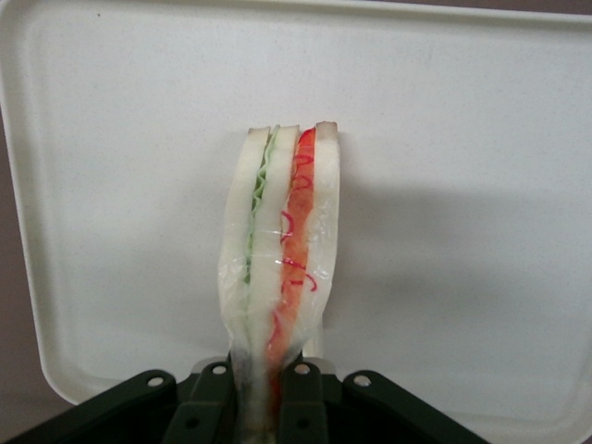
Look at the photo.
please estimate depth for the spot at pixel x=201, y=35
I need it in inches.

Roughly 7.6 inches.

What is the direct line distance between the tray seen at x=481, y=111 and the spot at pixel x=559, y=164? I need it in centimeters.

Roughly 5.5 centimeters.

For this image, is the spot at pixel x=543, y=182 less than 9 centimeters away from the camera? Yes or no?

No.

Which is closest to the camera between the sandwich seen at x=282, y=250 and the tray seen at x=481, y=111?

The sandwich.

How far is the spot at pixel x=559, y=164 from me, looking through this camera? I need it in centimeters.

Roughly 20.2 centimeters.

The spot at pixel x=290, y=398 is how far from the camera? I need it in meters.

Roughly 0.099 meters.

